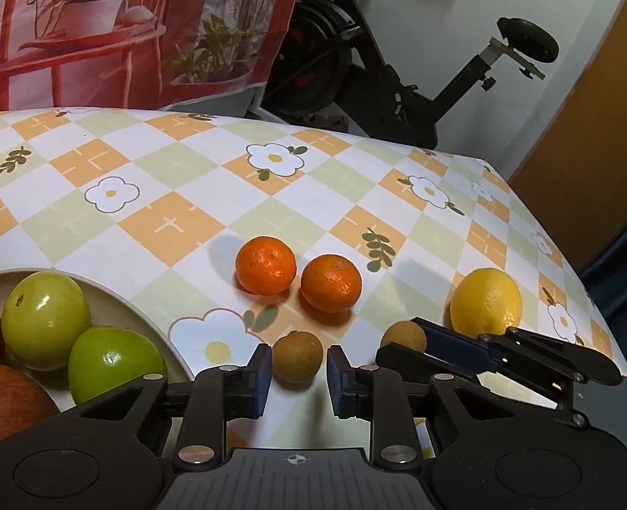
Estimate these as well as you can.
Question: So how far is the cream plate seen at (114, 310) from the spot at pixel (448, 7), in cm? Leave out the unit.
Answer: 144.4

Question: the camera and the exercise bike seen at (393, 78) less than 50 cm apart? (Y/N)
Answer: N.

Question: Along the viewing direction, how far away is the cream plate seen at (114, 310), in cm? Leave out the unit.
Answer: 14.6

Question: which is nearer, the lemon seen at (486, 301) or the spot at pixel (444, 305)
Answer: lemon seen at (486, 301)

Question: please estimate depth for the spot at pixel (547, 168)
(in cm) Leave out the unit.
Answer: 67.2

